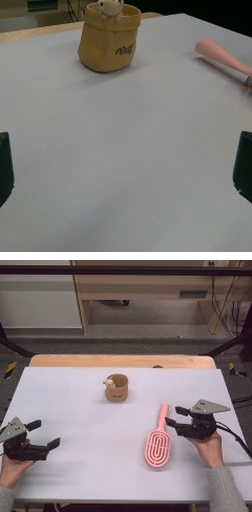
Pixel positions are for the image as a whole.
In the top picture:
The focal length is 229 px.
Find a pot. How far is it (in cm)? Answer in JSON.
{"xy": [108, 37], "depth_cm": 29.4}
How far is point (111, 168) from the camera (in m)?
0.198
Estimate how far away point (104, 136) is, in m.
0.228
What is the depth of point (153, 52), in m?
0.405
